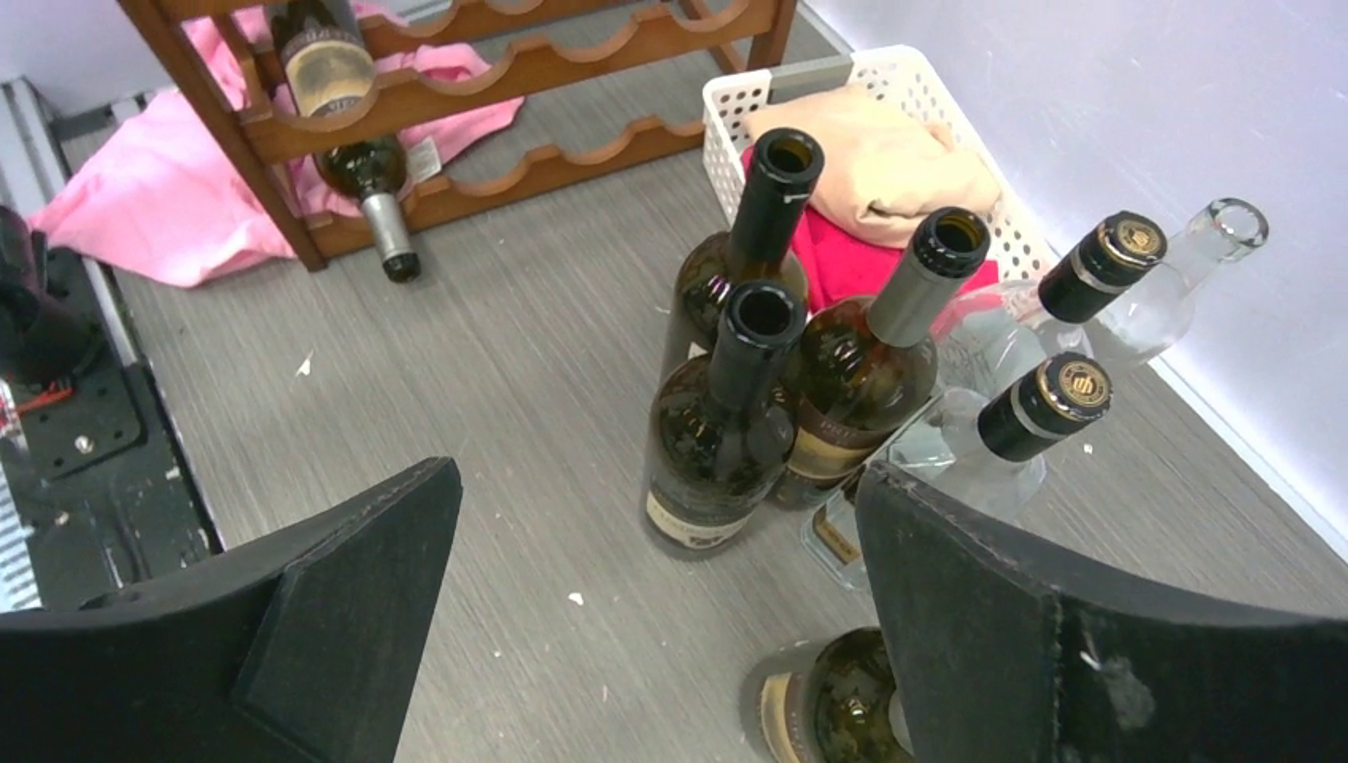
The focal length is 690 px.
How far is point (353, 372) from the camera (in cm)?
53.8
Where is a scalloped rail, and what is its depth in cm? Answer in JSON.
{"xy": [442, 199], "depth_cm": 57.3}
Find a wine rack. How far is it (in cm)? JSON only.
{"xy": [264, 135], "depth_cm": 45.1}
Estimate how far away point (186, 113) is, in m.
0.623
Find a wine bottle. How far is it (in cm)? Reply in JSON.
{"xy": [863, 358], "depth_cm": 33.9}
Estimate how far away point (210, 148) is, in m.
0.605
